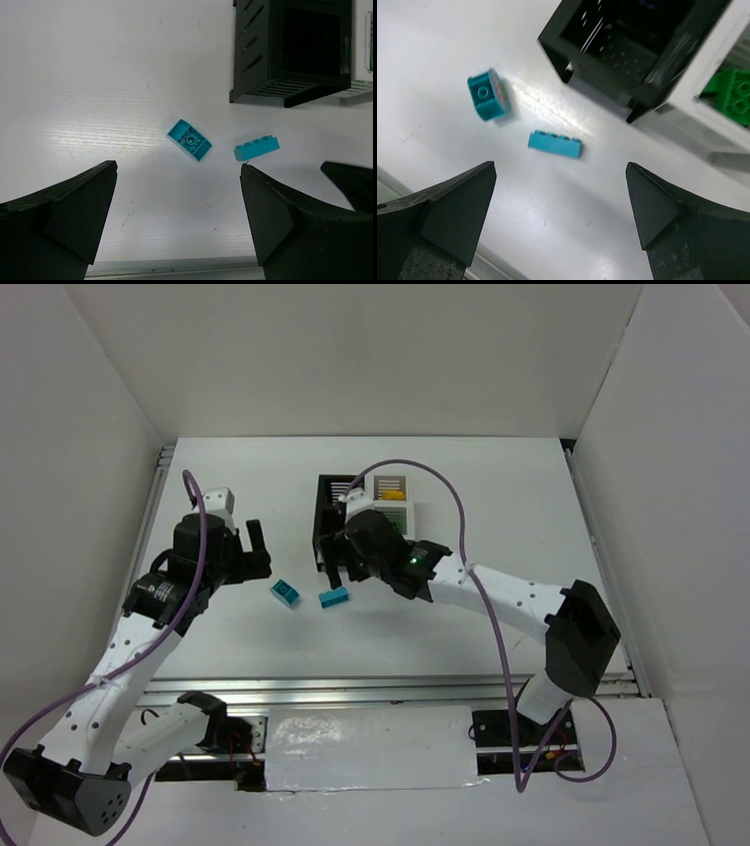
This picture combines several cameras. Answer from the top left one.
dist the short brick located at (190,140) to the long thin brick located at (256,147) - 10.5 cm
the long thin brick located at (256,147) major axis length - 6.9 cm
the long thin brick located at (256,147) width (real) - 2.7 cm
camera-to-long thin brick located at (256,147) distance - 35.1 cm
